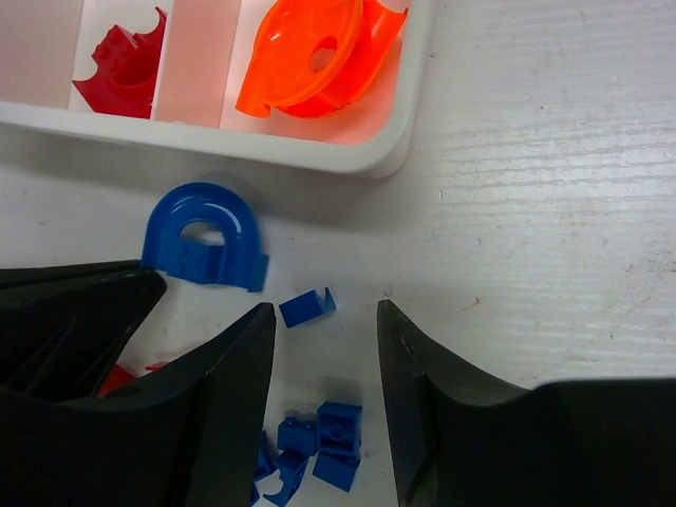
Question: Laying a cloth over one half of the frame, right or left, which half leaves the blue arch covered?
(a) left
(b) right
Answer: (a)

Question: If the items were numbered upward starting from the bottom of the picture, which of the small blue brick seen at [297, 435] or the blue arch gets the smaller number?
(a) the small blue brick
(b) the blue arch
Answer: (a)

